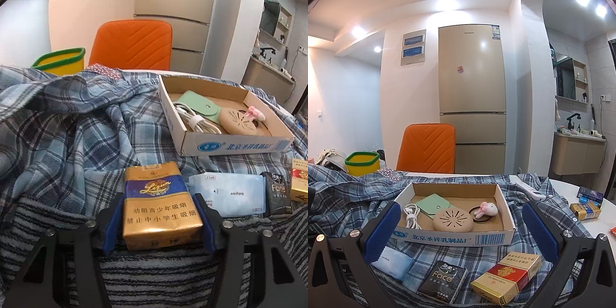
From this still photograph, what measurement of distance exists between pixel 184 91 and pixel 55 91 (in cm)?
25.2

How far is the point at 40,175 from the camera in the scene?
10.2cm

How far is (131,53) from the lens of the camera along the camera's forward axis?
503 mm

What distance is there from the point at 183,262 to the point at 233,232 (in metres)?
0.04

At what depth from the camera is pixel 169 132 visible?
20.0cm

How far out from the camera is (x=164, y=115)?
9.49 inches

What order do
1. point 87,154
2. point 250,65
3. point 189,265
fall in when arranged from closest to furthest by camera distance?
point 189,265, point 87,154, point 250,65

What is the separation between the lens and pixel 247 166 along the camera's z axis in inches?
7.21

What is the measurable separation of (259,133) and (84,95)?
325mm

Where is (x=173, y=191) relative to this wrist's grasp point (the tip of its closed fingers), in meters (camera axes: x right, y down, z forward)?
(0.012, -0.010, -0.022)

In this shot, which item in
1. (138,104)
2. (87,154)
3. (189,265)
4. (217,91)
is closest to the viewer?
(189,265)

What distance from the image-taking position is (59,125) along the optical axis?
0.582 feet

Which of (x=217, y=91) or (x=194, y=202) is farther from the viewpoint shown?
(x=217, y=91)

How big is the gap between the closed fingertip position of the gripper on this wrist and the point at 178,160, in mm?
60

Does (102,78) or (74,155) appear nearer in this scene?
(74,155)

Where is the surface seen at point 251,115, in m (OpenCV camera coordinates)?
(0.207, -0.085, 0.254)

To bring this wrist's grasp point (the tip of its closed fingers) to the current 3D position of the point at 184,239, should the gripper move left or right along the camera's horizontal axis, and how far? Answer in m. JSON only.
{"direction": "right", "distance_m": 0.017}

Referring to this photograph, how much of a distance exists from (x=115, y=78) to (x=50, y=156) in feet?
0.88

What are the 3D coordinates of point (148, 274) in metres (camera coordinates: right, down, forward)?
(-0.004, 0.077, 0.069)

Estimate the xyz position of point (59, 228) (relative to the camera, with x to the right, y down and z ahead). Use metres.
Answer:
(-0.070, 0.054, 0.080)

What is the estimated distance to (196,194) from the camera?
0.352 ft

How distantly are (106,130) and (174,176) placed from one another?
121 millimetres

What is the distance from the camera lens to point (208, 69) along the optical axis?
4.208ft

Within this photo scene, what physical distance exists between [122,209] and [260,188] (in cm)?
13.9

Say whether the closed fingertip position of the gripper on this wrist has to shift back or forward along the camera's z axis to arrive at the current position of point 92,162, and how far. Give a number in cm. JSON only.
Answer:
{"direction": "forward", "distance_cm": 4.0}

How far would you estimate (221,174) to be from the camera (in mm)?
124
